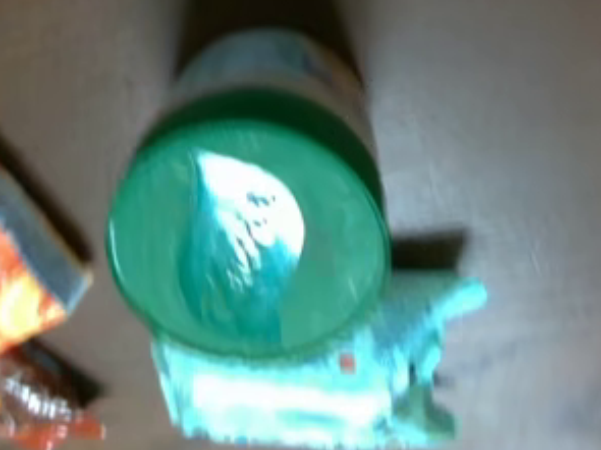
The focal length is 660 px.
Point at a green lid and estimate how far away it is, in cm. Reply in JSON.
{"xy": [247, 220], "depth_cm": 14.7}
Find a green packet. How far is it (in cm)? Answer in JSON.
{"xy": [345, 400], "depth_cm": 23.3}
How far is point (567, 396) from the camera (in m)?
0.269
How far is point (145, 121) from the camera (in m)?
0.230
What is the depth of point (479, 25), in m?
0.206
